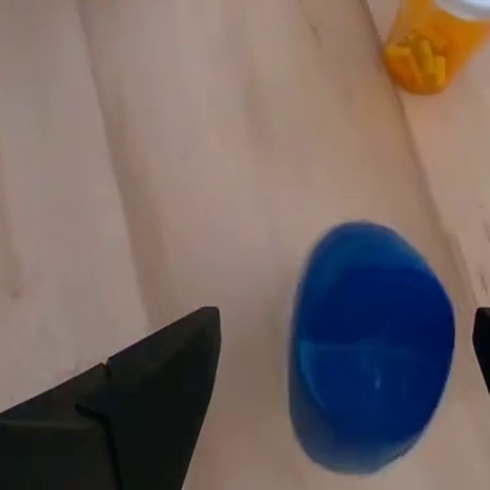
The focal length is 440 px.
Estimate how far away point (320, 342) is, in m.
0.104
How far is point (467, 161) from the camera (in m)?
0.216
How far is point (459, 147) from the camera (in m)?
0.217
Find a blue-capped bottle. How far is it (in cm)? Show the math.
Pixel: (372, 342)
Opposite edges: (291, 340), (452, 358)
Span in pixels = √((452 - 291)² + (358 - 340)²) = 162 px
Actual span ≈ 4.0 cm
Distance from the camera = focal length × actual span / span in pixels = 440 × 4.0 / 162 = 10.9 cm
